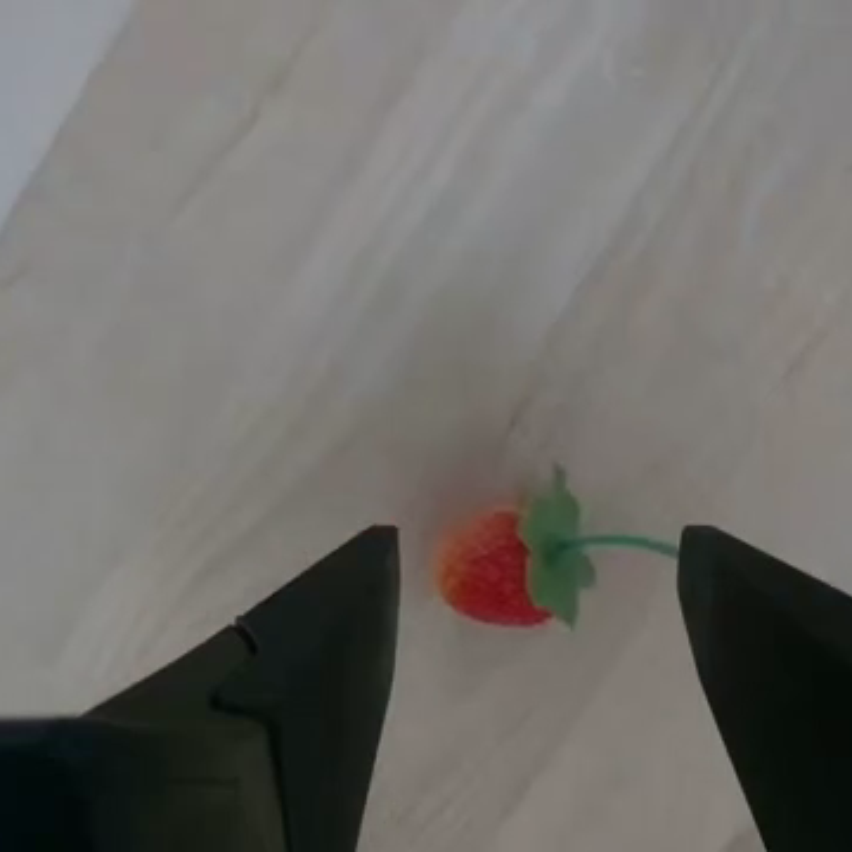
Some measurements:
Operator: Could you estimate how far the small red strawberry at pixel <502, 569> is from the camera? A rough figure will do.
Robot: About 14 centimetres.
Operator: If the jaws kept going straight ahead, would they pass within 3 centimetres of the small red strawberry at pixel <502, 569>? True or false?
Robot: True.
